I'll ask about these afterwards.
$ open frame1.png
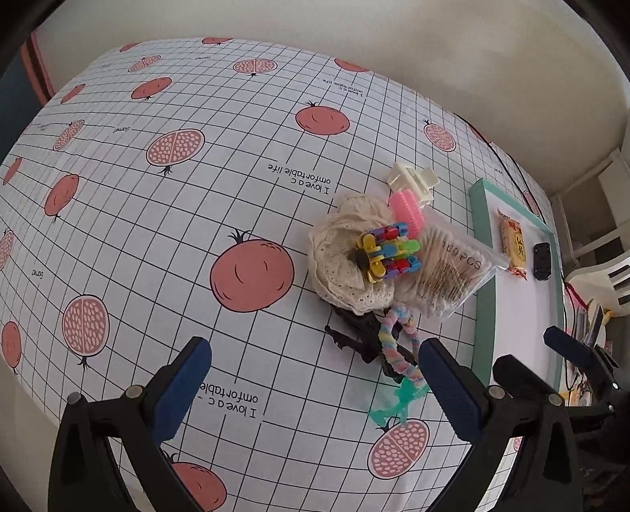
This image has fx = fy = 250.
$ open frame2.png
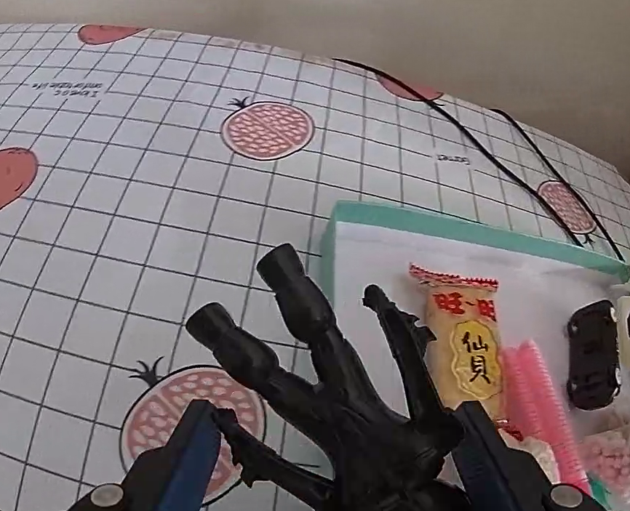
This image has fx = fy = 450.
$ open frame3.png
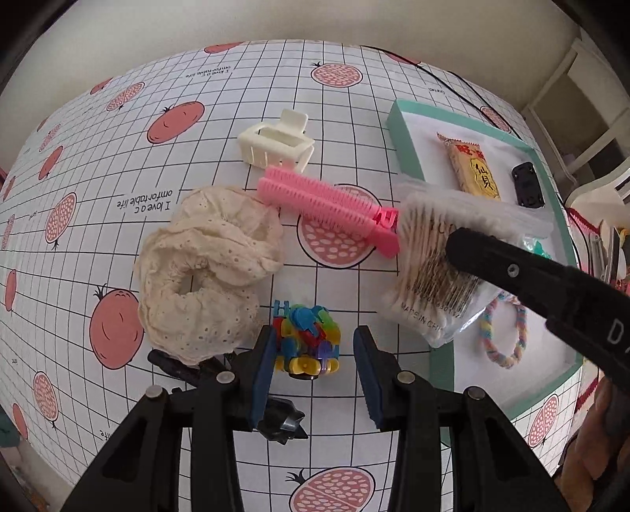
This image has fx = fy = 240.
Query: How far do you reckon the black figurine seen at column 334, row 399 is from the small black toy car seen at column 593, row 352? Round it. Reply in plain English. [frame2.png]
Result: 21cm or so.
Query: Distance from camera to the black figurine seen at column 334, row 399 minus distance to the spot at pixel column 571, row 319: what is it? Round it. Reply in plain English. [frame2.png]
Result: My estimate is -16cm.
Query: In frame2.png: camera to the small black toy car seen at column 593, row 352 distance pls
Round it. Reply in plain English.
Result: About 23cm.
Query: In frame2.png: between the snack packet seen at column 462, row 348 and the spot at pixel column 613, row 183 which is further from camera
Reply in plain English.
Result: The spot at pixel column 613, row 183 is more distant.
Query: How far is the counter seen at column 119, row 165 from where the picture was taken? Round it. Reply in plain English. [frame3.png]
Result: The depth is 18cm.
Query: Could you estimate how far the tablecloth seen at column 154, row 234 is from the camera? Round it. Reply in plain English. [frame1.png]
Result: It's roughly 19cm from the lens.
